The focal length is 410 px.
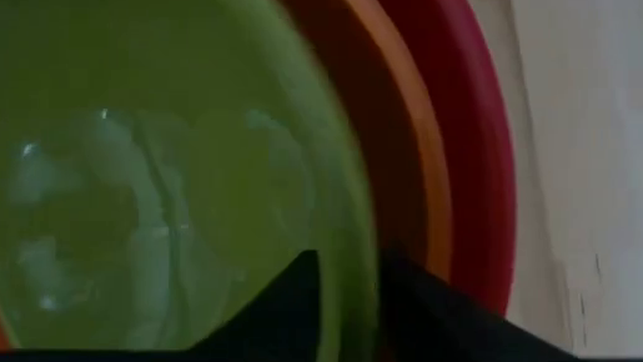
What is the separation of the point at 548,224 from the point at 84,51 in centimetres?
22.4

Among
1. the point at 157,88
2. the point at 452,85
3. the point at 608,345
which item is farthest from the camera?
the point at 608,345

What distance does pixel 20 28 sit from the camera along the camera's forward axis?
14.7 centimetres

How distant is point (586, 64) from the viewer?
208mm

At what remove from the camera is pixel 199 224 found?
5.97 inches

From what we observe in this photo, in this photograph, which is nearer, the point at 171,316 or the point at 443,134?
the point at 443,134

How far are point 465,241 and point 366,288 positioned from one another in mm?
31

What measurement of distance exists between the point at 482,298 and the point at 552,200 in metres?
0.127

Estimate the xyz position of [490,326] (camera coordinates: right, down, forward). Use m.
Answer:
(0.027, 0.024, 0.065)

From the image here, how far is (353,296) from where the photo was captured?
0.333ft

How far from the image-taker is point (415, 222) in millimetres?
110

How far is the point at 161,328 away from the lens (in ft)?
0.519

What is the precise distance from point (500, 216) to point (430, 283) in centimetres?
3.6

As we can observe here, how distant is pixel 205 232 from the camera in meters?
0.151

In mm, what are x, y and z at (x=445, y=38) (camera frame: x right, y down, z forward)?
(32, -37, 108)

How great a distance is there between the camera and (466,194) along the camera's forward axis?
110mm

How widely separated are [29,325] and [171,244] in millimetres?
71

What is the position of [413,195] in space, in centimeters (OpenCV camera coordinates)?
(2.5, 0.4, 11.0)

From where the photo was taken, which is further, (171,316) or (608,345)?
(608,345)

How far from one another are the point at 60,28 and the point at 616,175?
10.10 inches

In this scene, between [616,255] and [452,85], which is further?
[616,255]

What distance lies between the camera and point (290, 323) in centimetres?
6.5

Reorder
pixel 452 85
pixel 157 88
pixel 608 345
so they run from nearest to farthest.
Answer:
pixel 452 85 < pixel 157 88 < pixel 608 345
